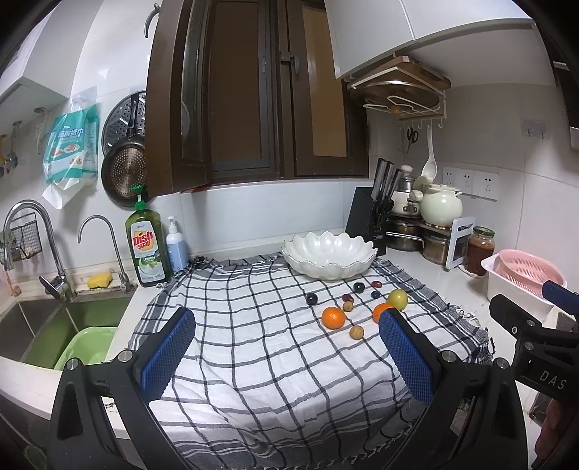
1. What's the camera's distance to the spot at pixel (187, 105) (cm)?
52.3 centimetres.
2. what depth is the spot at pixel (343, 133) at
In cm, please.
84.8 centimetres.
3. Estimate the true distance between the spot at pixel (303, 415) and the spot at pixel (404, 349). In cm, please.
25.2 centimetres.
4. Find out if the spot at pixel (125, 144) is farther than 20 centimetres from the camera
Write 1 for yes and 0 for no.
1
